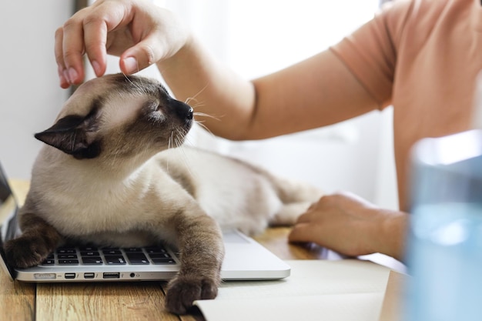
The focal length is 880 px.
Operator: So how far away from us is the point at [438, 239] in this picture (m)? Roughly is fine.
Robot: 0.52 metres
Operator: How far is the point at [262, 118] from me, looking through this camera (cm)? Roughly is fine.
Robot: 113 centimetres
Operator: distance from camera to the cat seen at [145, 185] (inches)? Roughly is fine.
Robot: 37 inches
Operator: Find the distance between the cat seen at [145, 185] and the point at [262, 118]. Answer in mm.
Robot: 252 millimetres
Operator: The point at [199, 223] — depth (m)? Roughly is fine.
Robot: 0.89 metres
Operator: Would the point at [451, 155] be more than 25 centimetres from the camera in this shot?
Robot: yes
